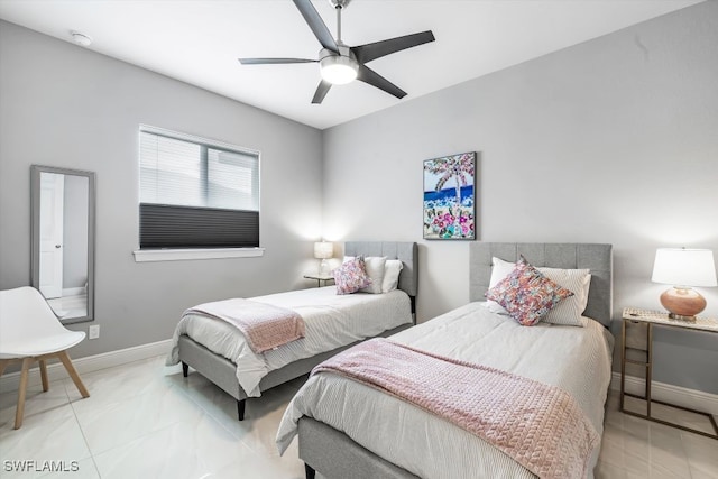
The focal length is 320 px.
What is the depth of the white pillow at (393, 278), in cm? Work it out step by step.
Endpoints: (394, 259), (389, 292)
True size: about 37.4 cm
Size in pixels = sqrt((394 - 389)^2 + (292 - 259)^2) = 33 px
Depth = focal length * true size / size in pixels = 320 * 37.4 / 33 = 362.7 cm
